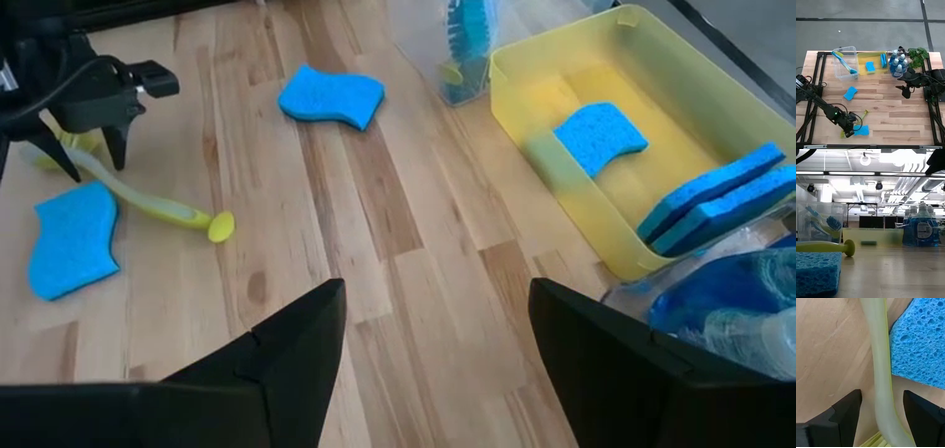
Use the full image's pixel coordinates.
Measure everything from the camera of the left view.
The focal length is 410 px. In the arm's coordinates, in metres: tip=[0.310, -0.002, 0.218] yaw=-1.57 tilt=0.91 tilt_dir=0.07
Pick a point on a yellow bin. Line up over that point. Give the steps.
Yellow bin: at (622, 161)
Going straight down, the gripper lands at: (448, 405)
Gap right in the image ≈ 0.187 m
Gap up in the image ≈ 0.223 m
Image right, in the arm's axes = (cos(yaw), sin(yaw)) = (cos(-1.57), sin(-1.57)) = (0.001, -1.000)
Image up, in the arm's axes = (-sin(yaw), cos(yaw)) = (1.000, 0.001)
Move = gap right × image right + gap up × image up = 0.187 × (0.001, -1.000) + 0.223 × (1.000, 0.001) = (0.223, -0.187) m
New position = tip + move = (0.310, -0.002) + (0.223, -0.187) = (0.533, -0.189) m
Distance to move = √(0.223² + (-0.187)²) = 0.291 m
Lined up already (within 0.02 m)? 0.291 ≥ 0.02, so no
